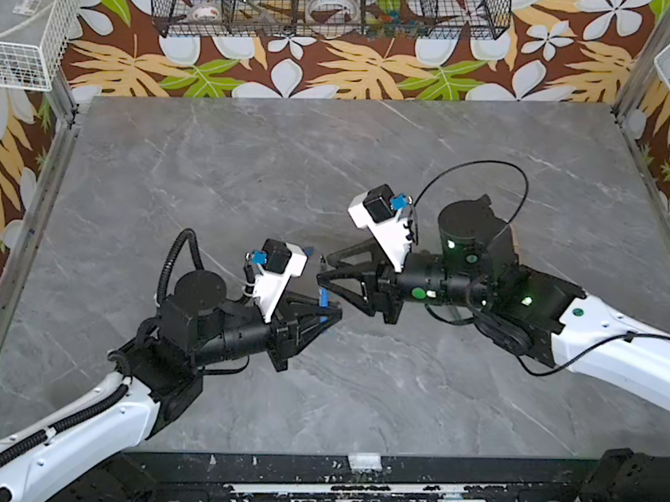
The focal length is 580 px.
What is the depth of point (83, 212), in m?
1.070
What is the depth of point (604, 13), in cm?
109.4
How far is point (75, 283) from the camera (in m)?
0.981
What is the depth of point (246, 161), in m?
1.140
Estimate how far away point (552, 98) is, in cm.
125.4
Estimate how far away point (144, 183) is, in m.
1.112
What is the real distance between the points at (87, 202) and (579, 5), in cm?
98.4
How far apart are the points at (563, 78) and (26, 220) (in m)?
1.111
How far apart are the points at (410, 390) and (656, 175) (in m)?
0.692
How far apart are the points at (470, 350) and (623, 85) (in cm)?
69.5
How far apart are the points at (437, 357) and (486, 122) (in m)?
0.528
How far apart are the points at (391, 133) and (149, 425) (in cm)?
75.6
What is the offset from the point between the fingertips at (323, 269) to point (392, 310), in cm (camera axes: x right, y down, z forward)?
7.5, 3.2, -7.3
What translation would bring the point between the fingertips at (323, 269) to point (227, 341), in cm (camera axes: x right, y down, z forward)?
-11.1, 7.7, -3.9
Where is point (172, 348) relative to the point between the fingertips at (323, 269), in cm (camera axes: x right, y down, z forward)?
-16.8, 7.5, -7.0
